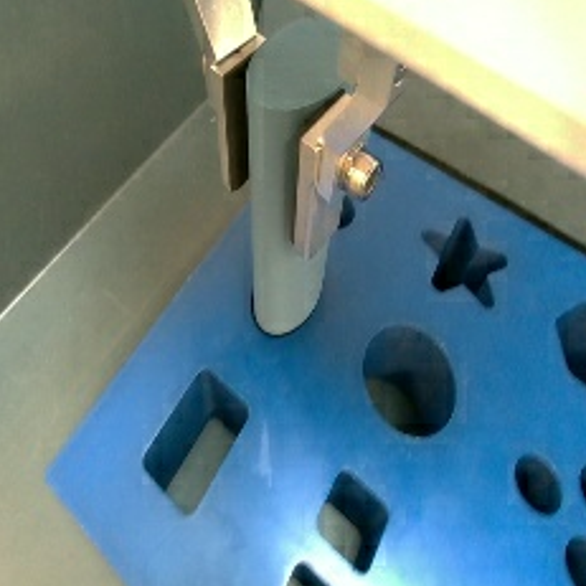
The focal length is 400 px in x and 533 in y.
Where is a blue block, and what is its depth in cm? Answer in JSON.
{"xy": [457, 475], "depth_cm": 16.6}
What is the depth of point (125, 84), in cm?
28.8
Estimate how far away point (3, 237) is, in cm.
24.8
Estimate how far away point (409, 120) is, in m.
0.315
